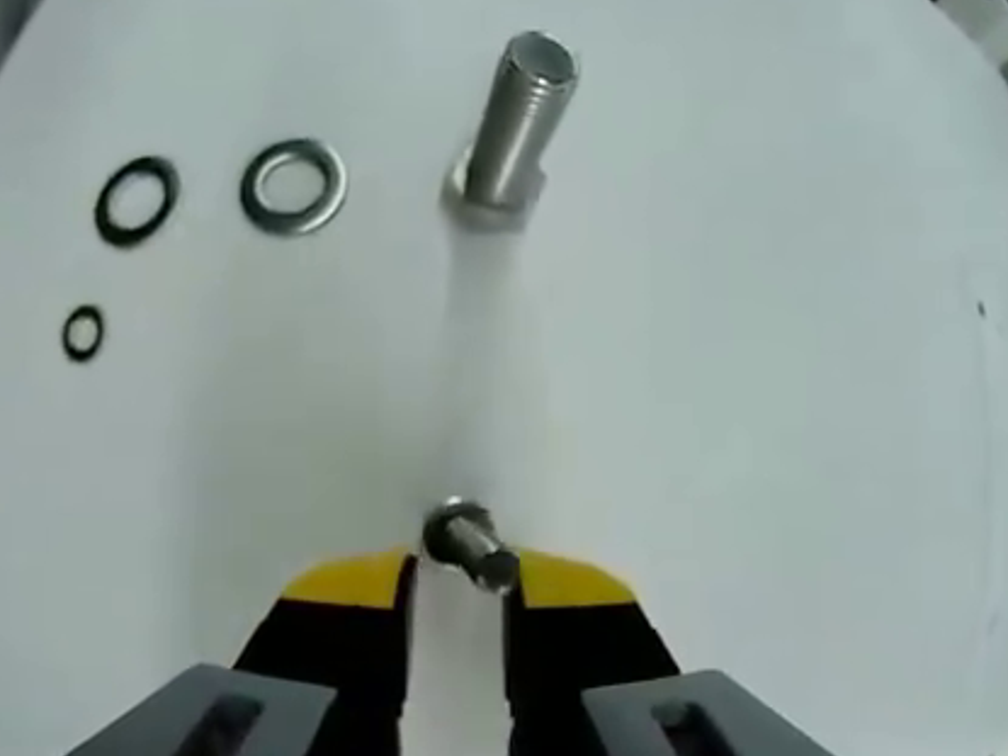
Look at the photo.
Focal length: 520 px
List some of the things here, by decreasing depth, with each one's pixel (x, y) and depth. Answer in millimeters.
1. metal washer: [314, 151]; 164 mm
2. black rubber ring: [120, 237]; 150 mm
3. large silver bolt: [496, 185]; 145 mm

